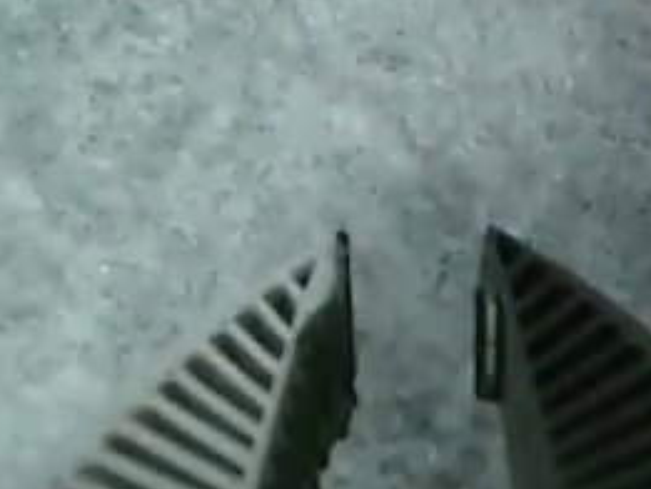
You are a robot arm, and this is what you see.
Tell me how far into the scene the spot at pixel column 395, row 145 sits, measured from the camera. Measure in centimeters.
Close to 14.9 centimeters.

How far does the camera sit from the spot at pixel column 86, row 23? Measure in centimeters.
That's 14.7 centimeters.

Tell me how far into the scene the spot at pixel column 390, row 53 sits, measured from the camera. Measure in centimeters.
That's 14.9 centimeters.

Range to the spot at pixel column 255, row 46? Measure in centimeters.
Depth: 14.8 centimeters.

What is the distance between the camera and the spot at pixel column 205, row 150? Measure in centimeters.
It's about 14.8 centimeters away.

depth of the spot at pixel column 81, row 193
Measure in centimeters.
Roughly 14.7 centimeters from the viewpoint.

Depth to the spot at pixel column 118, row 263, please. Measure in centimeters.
The depth is 14.7 centimeters.

